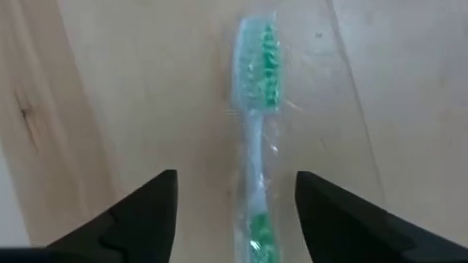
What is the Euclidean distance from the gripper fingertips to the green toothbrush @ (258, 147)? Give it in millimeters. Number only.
16
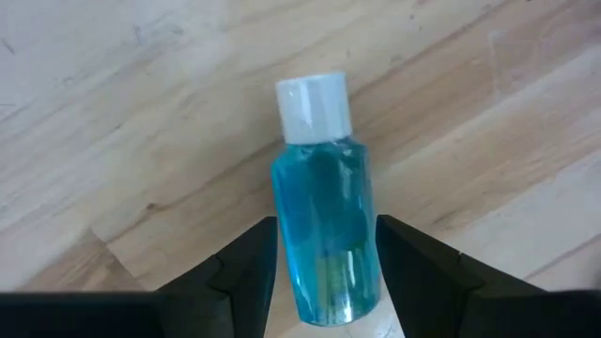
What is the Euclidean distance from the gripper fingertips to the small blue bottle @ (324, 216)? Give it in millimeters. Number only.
11
